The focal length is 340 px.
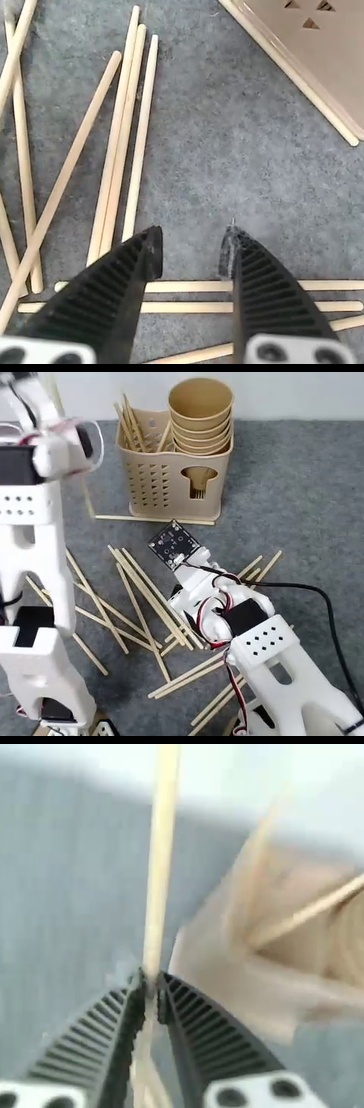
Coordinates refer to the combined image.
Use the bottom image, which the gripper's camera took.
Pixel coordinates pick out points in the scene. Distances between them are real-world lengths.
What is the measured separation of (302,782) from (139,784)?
171 millimetres

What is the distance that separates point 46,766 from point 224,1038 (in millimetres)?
356

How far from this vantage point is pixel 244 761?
0.33m

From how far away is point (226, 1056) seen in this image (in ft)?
0.28

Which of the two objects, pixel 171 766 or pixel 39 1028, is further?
pixel 39 1028

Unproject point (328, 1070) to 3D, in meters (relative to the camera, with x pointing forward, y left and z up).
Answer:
(0.345, -0.145, -0.143)

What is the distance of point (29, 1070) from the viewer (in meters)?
0.08

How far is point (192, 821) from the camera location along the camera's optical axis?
0.38m

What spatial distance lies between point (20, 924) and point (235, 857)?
0.768 ft

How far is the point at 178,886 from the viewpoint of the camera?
1.178 ft

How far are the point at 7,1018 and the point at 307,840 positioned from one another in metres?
0.37

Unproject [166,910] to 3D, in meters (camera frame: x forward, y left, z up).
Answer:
(0.349, 0.016, 0.016)

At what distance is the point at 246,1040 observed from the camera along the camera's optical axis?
0.294 feet

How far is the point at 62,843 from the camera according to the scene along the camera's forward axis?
1.107ft

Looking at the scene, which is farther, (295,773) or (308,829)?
(308,829)

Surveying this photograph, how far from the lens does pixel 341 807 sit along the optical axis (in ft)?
1.24

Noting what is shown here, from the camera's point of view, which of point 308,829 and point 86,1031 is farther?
point 308,829

